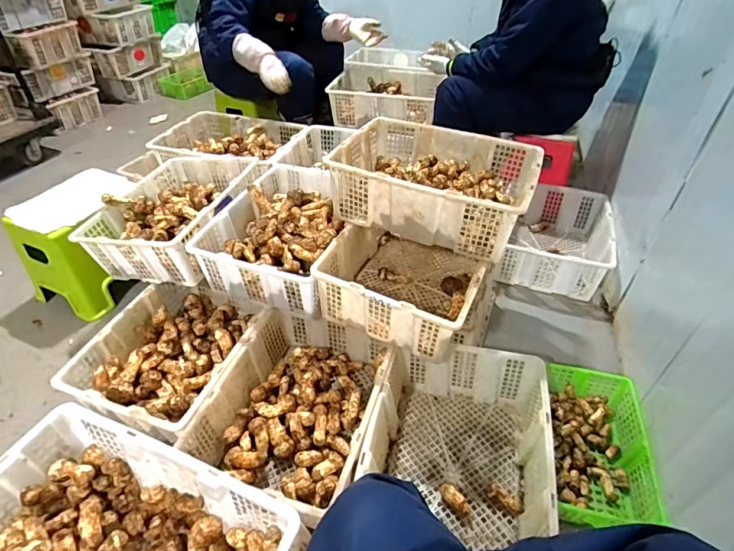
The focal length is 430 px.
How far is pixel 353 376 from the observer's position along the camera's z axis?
1137 millimetres

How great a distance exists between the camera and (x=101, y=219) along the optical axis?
3.906 feet

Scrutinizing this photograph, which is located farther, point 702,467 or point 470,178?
point 470,178

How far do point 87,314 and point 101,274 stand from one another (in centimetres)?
13.8

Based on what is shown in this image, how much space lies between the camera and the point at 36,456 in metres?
0.696

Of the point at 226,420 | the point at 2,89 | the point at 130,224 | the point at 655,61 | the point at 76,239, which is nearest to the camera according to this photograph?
the point at 226,420

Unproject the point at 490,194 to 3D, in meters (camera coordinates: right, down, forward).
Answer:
(0.316, -0.207, 1.100)

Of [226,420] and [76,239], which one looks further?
[76,239]

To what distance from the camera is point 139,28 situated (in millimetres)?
2339

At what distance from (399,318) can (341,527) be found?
50.0 centimetres

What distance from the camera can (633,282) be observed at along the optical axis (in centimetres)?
116.0

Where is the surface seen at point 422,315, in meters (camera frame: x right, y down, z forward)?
(0.115, 0.082, 0.885)

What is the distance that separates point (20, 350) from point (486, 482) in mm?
1263

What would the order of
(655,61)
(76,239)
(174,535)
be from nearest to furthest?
(174,535)
(76,239)
(655,61)

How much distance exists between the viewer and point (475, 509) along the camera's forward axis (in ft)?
2.882

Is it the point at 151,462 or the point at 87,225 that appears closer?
the point at 151,462

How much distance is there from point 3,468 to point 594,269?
135.7 cm

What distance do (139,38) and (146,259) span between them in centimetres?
190.1

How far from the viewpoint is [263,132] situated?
159.4cm

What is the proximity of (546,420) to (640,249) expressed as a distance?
0.585 meters

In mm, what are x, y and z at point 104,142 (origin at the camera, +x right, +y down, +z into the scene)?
(-1315, -667, 2158)

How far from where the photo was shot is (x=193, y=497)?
28.18 inches

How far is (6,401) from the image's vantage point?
108.8 centimetres
